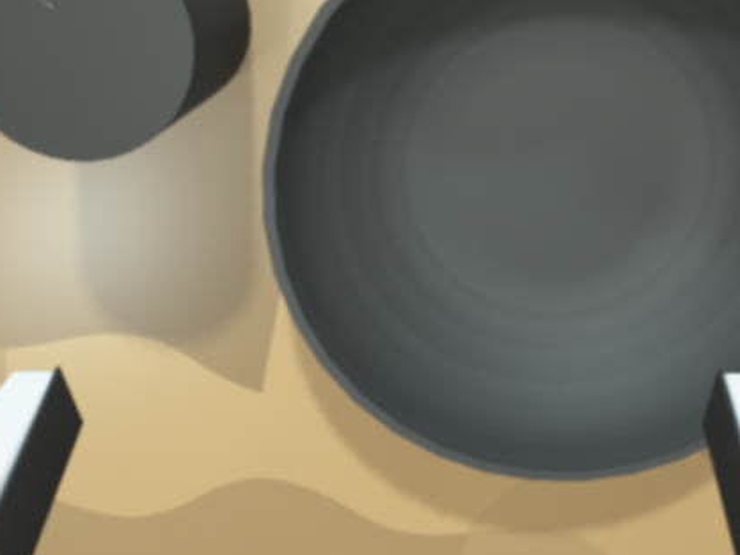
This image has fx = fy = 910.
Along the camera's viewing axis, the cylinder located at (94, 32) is 0.184 m out.
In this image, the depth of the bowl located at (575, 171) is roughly 0.255 m.
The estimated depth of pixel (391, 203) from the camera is 0.257 m.
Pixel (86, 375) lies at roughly 0.288 m from the camera.
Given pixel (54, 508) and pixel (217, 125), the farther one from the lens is pixel (54, 508).
